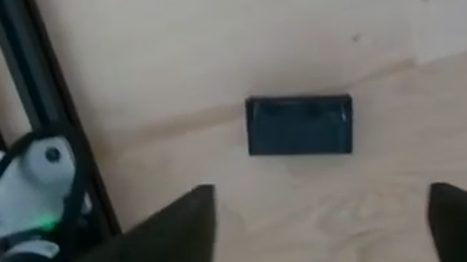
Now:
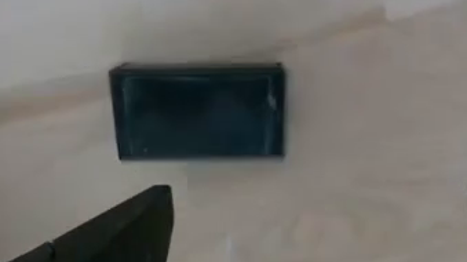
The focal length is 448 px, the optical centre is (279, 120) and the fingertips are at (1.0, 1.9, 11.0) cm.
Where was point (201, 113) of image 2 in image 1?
[300, 126]
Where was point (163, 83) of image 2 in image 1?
[278, 106]
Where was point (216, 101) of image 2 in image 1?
[309, 118]
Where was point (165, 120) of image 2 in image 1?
[279, 129]
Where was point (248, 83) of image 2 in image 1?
[329, 106]
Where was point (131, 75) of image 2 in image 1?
[258, 101]
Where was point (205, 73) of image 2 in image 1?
[302, 100]
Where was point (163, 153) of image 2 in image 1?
[276, 152]
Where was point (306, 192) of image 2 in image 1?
[367, 179]
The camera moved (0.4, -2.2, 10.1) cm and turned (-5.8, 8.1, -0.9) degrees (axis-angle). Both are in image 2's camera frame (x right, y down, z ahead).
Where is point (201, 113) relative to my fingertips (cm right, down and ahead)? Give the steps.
Match in image 1: (300, 126)
Lens distortion: small
Corrected for the turn = (300, 126) rotated by (5.8, -8.1, 0.9) degrees = (237, 80)
Shift in x = 237 - 201 = 36 px
Pixels from centre = 237 - 279 = -42 px
Depth = (focal length × move right - pixels from centre × move ahead) / shift = (448 × 0.4 - (-42) × 10.1) / 36 = (179.2 - (-424.2)) / 36 = 603.4 / 36 = 16.8 cm
Right of the camera = (x - centre x) × depth / focal length = (201 - 279) × 16.8 / 448 = -2.9 cm
Down from the camera = (y - centre y) × depth / focal length = (113 - 120) × 16.8 / 448 = -0.3 cm
From the fingertips = (right, down, depth) - fingertips = (-2.9, -0.3, 16.8) - (1.0, 1.9, 11.0) = (-3.9, -2.2, 5.8) cm
If I closed now, would that point be between the fingertips? no
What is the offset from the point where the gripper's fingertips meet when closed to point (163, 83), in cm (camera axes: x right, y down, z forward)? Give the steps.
Match in image 1: (278, 106)
Lens distortion: small
Corrected for the turn = (278, 106) rotated by (5.8, -8.1, 0.9) degrees = (214, 59)
Shift in x = 214 - 163 = 51 px
Pixels from centre = 214 - 279 = -65 px
Depth = (focal length × move right - pixels from centre × move ahead) / shift = (448 × 0.4 - (-65) × 10.1) / 51 = (179.2 - (-656.5)) / 51 = 835.7 / 51 = 16.4 cm
Right of the camera = (x - centre x) × depth / focal length = (163 - 279) × 16.4 / 448 = -4.2 cm
Down from the camera = (y - centre y) × depth / focal length = (83 - 120) × 16.4 / 448 = -1.4 cm
From the fingertips = (right, down, depth) - fingertips = (-4.2, -1.4, 16.4) - (1.0, 1.9, 11.0) = (-5.2, -3.3, 5.4) cm
If I closed now, would that point be between the fingertips? no
